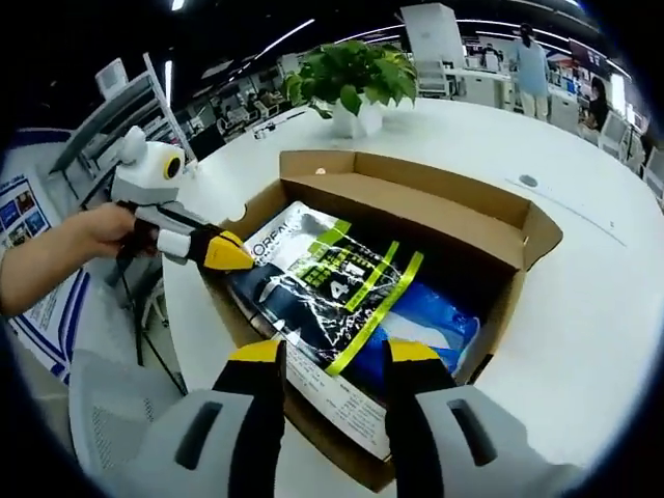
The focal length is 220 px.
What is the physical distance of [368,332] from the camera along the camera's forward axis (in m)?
0.14

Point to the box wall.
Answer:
(415, 197)

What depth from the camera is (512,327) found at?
14.7 cm

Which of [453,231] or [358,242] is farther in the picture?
[358,242]

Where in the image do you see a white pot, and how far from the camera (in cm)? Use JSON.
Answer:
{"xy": [359, 123], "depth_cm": 52.9}

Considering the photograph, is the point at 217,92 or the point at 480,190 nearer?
the point at 480,190

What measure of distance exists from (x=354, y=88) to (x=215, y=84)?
21.844ft

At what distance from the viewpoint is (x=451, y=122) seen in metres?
0.50

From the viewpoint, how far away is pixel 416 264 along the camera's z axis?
0.537 feet

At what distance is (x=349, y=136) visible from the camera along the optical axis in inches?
22.87

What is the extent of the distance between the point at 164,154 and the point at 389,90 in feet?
1.68

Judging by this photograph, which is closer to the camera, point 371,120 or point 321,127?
point 371,120

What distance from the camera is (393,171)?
320 mm

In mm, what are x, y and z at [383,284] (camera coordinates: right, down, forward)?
(38, 30, 160)

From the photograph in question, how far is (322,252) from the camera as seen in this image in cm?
19.2

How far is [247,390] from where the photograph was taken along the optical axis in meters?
0.06

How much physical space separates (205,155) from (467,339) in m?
2.65

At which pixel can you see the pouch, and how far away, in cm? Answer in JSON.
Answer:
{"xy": [332, 285], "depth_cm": 16.7}

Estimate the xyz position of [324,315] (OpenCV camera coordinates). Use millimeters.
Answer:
(-6, 51, 151)

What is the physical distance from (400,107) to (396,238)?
0.79 metres
